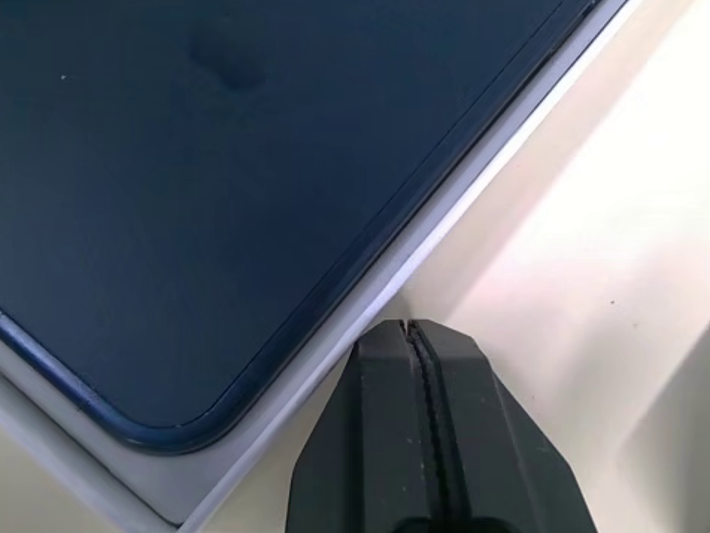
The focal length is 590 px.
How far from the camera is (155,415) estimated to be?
0.080 m

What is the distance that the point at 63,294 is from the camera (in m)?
0.086

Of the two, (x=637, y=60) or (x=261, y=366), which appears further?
(x=637, y=60)

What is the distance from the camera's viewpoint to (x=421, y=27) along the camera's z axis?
0.105 meters

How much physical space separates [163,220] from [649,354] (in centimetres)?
8.7

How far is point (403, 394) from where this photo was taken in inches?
2.79

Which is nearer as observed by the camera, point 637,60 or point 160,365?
point 160,365

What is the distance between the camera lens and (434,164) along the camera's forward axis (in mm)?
98

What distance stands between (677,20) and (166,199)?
10.9 centimetres

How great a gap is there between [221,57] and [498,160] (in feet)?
0.169

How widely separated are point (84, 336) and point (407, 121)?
0.061 meters

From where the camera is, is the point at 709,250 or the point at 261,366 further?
the point at 709,250

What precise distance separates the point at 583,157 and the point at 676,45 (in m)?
0.034

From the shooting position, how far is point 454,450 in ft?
0.204

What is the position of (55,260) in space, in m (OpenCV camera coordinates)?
(-0.045, -0.001, 0.088)

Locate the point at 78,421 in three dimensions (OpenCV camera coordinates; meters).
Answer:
(-0.038, 0.022, 0.080)

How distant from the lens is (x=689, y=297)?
11.0 cm

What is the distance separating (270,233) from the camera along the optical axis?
90 millimetres

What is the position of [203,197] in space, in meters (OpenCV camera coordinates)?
(-0.024, -0.011, 0.093)

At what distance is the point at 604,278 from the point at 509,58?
44mm

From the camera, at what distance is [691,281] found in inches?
4.36
